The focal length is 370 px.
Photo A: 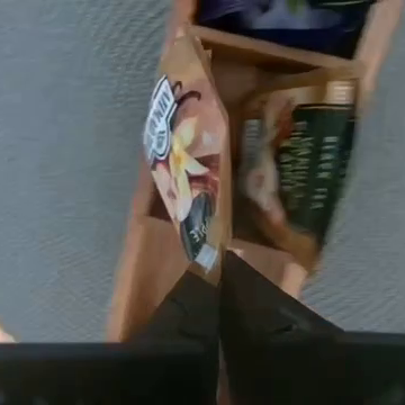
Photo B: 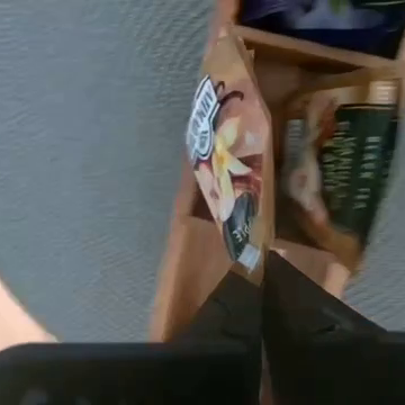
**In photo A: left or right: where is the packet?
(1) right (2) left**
(1)

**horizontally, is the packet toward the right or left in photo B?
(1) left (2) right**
(2)

